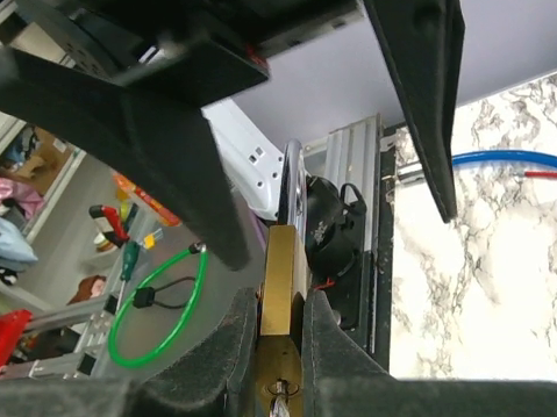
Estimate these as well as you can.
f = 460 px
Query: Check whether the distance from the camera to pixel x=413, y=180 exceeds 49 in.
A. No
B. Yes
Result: A
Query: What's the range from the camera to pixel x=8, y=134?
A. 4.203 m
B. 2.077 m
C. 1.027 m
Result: B
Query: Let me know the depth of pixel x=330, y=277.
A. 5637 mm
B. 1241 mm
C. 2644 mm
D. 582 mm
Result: D
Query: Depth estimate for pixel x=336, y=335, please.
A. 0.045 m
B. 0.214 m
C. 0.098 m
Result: C
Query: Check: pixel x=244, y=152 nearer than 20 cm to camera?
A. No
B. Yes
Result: A
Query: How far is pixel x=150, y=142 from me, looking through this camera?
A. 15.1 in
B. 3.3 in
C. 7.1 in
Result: C
